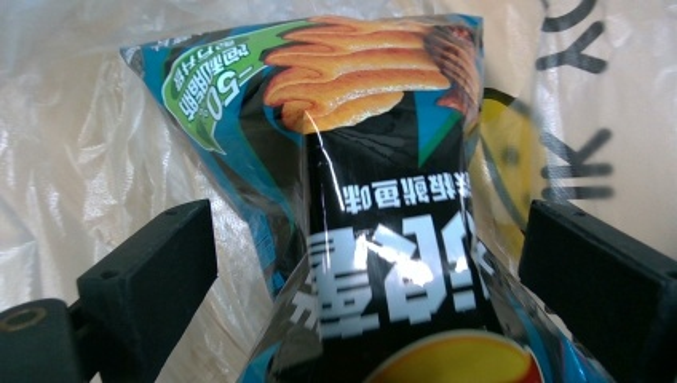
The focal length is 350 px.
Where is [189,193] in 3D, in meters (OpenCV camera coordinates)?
(-0.072, 0.001, 0.169)

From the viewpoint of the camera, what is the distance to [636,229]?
142 millimetres

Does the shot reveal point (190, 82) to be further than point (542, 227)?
Yes

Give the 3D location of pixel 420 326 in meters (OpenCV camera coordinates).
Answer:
(0.019, 0.030, 0.077)

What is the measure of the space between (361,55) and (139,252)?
0.08m

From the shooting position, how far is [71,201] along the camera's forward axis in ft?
0.49

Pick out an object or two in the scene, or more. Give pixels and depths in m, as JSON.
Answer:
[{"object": "chip packet", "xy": [384, 198], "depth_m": 0.080}]

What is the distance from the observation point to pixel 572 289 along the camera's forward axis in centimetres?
7.9

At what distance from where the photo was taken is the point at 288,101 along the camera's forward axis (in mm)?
89

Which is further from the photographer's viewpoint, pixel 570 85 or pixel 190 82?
pixel 570 85

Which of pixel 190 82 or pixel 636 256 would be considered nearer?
pixel 636 256

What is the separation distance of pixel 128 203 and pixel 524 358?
165 millimetres

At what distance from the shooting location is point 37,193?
0.439ft

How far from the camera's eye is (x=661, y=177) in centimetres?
13.2

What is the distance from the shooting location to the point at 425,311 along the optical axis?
0.253 feet

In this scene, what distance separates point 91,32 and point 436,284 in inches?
6.33

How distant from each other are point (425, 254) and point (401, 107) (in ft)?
0.13

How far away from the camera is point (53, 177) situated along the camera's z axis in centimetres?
14.4
